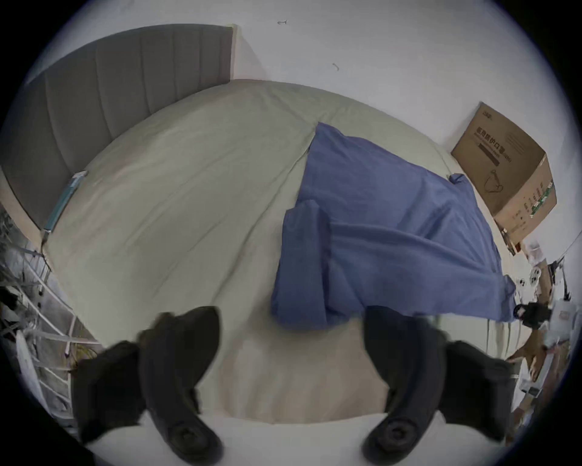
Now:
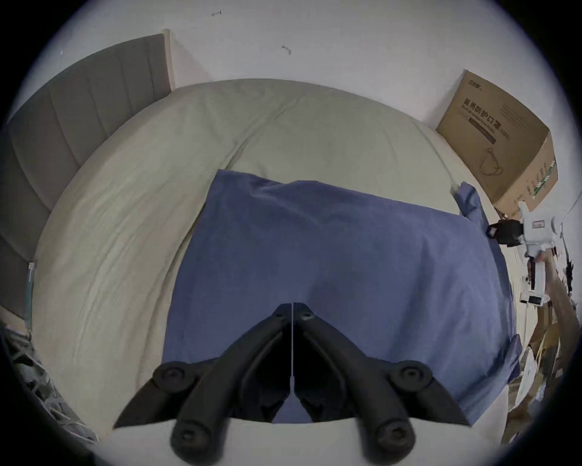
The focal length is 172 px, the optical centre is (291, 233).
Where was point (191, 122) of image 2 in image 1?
[271, 104]
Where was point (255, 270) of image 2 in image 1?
[343, 180]
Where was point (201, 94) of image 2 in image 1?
[266, 87]
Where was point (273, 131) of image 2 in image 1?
[336, 124]
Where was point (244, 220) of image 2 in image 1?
[333, 159]
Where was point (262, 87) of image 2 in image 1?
[315, 93]
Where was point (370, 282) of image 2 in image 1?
[403, 205]
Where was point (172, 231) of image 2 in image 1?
[286, 154]
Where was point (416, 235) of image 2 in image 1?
[427, 196]
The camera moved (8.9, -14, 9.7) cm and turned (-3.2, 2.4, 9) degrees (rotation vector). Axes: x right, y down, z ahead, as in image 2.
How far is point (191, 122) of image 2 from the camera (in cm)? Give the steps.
Same point in image 1: (271, 104)
Lens distortion: too large to triangulate
Depth ≈ 29.4 cm
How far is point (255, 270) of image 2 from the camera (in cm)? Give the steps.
Same point in image 1: (343, 180)
Lens distortion: small
Corrected for the turn = (343, 180) rotated by (3.2, -2.4, -9) degrees = (326, 163)
Shift in y = 163 − 270 = -107 px
Pixels from centre = 163 − 233 = -70 px
Depth = (focal length × move down − pixels from centre × move ahead) ÷ shift = (172 × (-14) − (-70) × 9.7) ÷ (-107) = (-2408 − (-679)) ÷ (-107) = -1729 ÷ (-107) = 16.2 cm
